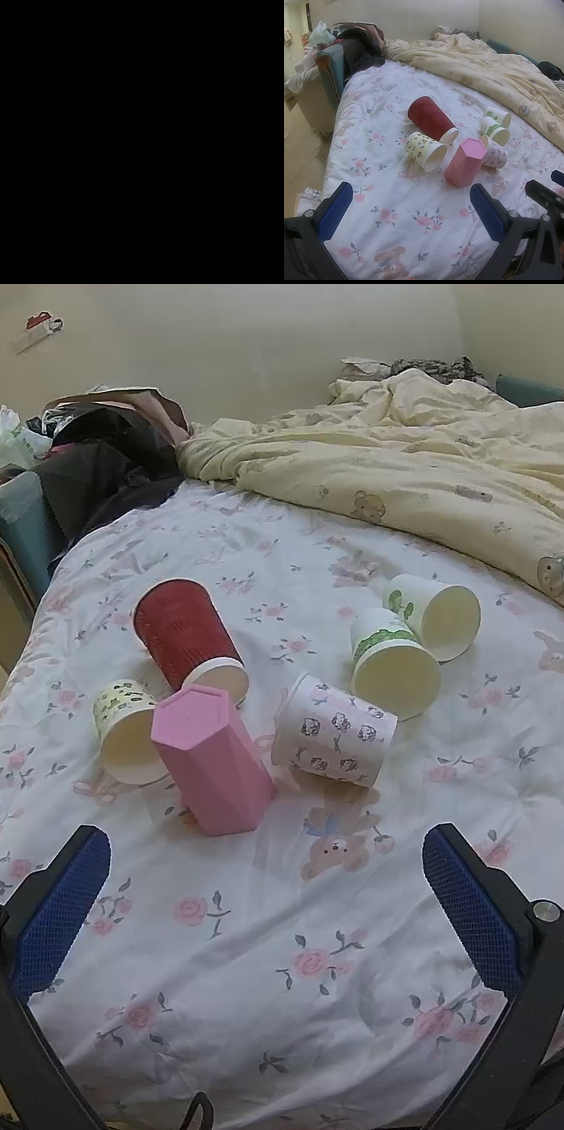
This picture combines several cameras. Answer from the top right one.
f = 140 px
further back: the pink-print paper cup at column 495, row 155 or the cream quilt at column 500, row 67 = cream quilt
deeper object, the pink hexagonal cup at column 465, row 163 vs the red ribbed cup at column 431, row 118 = red ribbed cup
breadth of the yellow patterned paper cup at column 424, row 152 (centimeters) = 5.8
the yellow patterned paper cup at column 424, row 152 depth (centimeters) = 26.0
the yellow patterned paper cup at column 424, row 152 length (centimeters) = 8.8
